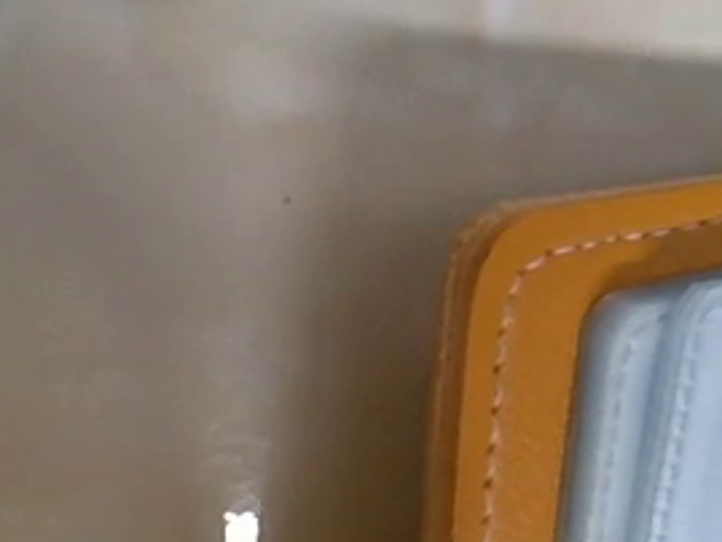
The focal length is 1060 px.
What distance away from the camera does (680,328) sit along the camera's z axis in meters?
0.085

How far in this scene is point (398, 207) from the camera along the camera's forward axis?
3.34 inches

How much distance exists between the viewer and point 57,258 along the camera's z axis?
0.238ft

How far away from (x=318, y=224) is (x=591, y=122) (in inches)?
1.00

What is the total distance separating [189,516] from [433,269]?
28 millimetres

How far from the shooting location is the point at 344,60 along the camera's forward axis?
79 mm

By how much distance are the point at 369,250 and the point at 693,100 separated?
32 mm

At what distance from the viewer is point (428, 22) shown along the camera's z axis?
0.081 meters

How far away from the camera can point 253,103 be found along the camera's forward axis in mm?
76

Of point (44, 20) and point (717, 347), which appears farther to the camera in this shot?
point (717, 347)

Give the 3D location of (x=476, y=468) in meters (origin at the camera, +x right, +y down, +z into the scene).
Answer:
(0.009, 0.015, 0.083)

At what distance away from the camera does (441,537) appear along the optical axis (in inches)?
3.37

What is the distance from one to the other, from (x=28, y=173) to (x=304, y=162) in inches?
0.81

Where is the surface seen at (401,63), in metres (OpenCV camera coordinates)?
(0.003, -0.015, 0.081)

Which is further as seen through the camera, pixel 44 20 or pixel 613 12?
pixel 613 12

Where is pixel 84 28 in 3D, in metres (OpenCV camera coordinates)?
(-0.018, -0.016, 0.069)

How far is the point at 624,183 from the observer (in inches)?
3.74

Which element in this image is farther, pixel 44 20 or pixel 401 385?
pixel 401 385

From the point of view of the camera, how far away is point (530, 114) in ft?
0.288
